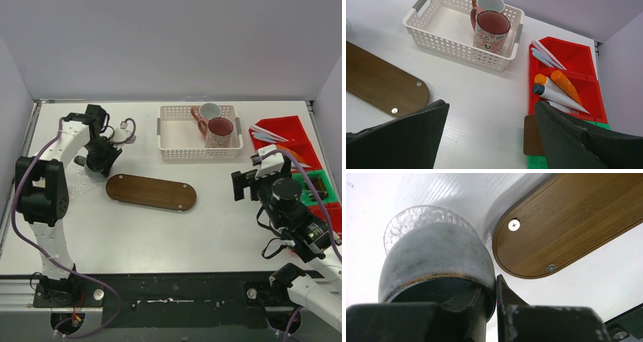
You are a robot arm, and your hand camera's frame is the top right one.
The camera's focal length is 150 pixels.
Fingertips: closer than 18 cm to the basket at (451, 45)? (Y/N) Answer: N.
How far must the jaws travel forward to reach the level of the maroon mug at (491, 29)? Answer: 0.247 m.
